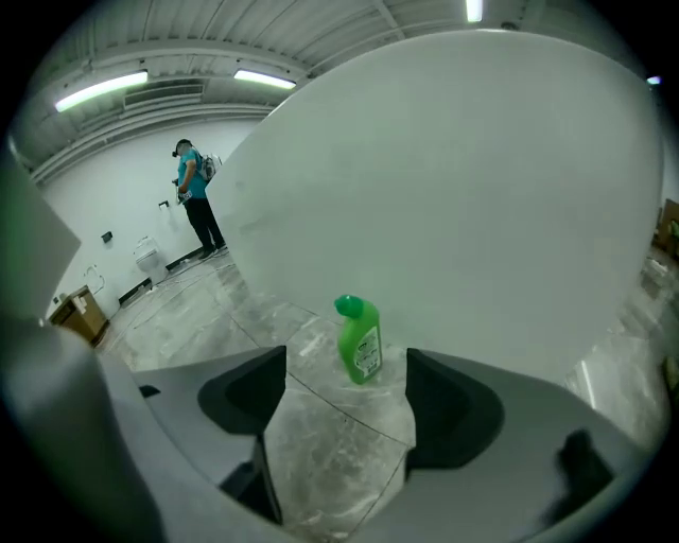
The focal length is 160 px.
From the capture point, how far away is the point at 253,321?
22.63 inches

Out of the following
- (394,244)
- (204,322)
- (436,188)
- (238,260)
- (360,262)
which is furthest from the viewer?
(238,260)

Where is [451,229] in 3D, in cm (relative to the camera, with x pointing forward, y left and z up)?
(18.8, -14.7, 5.8)

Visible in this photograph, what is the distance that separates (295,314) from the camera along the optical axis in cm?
57.9

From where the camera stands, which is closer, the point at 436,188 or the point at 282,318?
the point at 436,188

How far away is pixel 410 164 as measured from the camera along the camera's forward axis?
0.173m

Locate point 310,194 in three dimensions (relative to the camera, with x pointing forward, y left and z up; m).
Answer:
(0.287, 0.062, 0.149)

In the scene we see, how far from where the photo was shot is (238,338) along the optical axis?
1.656 feet

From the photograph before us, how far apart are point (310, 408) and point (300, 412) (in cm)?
2.4

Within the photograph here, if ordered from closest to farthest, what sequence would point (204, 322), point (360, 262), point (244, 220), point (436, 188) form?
point (436, 188) → point (360, 262) → point (244, 220) → point (204, 322)

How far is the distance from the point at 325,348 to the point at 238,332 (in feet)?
1.215

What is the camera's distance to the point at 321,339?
1.508 ft

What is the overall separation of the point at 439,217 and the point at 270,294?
0.746 metres

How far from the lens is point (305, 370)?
1.238ft

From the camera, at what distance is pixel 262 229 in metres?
0.457

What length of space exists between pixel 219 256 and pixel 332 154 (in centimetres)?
217.6

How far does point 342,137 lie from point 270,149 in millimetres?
185

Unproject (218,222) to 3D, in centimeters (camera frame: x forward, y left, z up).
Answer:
(70.7, 66.6, 26.7)

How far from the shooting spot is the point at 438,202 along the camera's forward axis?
17.9 centimetres

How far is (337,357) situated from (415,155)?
1.493 ft

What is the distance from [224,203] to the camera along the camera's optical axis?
538 millimetres

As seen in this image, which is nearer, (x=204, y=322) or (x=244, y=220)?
(x=244, y=220)

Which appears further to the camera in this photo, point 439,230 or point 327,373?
point 327,373
